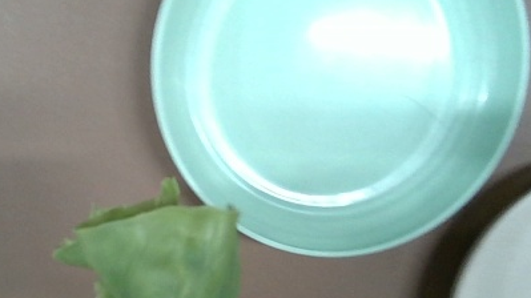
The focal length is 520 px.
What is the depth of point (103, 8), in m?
0.27
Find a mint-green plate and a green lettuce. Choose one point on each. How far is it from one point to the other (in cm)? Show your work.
Mint-green plate: pixel (341, 59), depth ≈ 28.3 cm
Green lettuce: pixel (161, 285), depth ≈ 12.5 cm
Offset across the image ≈ 11.9 cm
Depth offset = 28.3 − 12.5 = 15.8 cm
Distance = √(offset across the image² + depth offset²) = √(11.9² + 15.8²) = 19.8 cm
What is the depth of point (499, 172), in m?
0.31
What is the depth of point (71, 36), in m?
0.28
